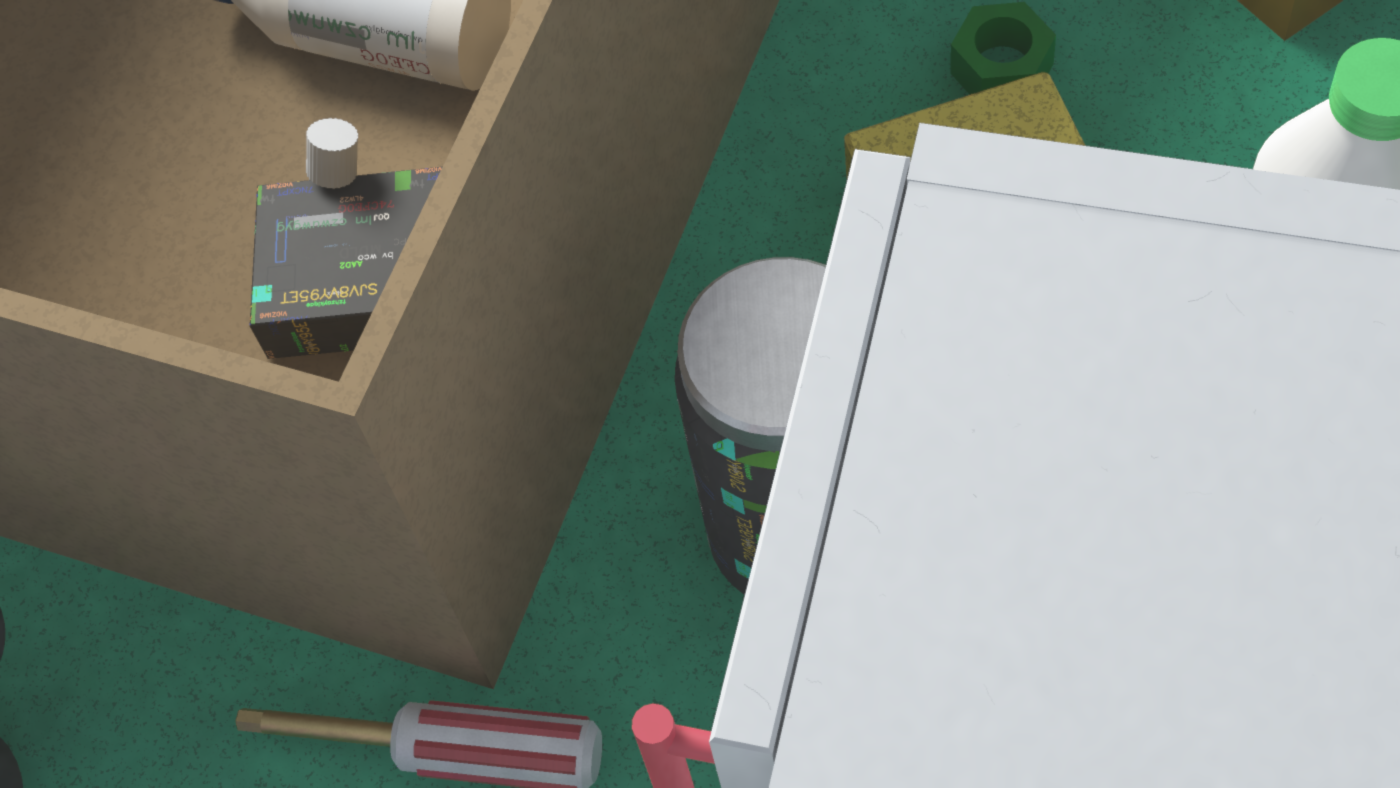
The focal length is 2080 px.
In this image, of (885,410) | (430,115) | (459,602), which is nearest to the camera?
(885,410)

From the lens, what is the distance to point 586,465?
0.826m

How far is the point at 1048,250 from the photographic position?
49.9cm

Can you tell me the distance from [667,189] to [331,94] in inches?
7.12

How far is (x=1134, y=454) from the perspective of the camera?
472 millimetres

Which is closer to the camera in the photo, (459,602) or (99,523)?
(459,602)

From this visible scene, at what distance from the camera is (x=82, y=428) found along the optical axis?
2.242ft

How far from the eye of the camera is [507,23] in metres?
0.921

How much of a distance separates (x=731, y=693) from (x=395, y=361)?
0.199m

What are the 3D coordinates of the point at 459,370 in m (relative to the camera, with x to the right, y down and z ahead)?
(-0.077, -0.007, 0.663)

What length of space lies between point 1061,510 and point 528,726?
1.077 ft

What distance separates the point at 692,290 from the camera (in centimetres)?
86.0

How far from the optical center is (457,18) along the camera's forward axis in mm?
872

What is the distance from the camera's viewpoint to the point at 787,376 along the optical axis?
0.669 meters

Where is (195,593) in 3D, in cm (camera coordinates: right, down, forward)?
(-19.6, 7.8, 81.0)

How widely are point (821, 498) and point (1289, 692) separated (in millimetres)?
110

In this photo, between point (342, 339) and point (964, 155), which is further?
point (342, 339)

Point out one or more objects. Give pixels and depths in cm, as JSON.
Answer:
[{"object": "nut", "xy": [1000, 32], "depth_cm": 89.6}, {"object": "box", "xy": [328, 257], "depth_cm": 84.7}]
